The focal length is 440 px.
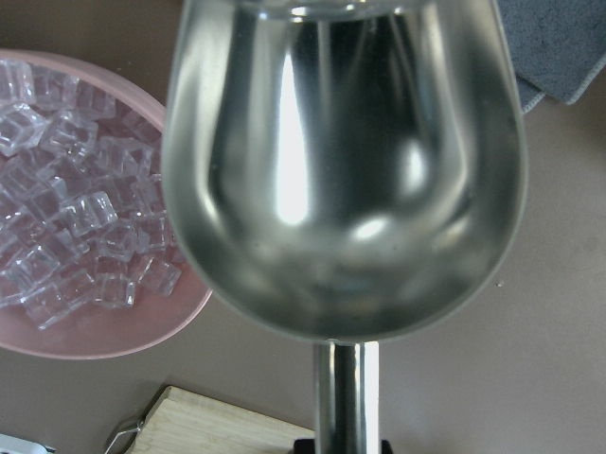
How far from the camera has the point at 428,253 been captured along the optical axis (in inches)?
4.62

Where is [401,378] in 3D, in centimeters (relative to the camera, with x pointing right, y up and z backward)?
(10.5, -16.5, -47.1)

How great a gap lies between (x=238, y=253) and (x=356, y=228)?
0.103 ft

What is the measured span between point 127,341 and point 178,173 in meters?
0.226

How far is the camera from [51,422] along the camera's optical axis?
0.476 metres

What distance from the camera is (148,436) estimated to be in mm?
472

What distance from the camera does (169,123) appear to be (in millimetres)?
117

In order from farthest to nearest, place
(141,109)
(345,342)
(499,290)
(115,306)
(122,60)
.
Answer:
1. (499,290)
2. (115,306)
3. (122,60)
4. (141,109)
5. (345,342)

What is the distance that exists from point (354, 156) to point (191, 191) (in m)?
0.044

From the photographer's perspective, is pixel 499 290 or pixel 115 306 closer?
pixel 115 306

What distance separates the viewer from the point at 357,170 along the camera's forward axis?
0.117 metres

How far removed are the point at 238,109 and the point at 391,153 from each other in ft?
0.140

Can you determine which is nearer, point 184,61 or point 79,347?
point 184,61

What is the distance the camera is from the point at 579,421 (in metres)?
0.533

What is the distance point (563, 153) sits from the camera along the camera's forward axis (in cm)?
34.1

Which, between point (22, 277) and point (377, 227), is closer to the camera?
point (377, 227)

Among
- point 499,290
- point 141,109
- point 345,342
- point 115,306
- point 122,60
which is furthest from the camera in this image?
point 499,290

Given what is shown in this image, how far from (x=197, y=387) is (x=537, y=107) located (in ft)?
1.334

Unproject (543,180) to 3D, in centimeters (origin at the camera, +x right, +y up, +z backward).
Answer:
(19.3, 3.7, -35.3)

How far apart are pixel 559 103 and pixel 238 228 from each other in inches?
12.02

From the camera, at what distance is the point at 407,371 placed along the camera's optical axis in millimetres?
466

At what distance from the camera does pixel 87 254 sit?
0.302m

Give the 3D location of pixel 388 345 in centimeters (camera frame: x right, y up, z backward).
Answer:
(8.5, -12.2, -44.3)
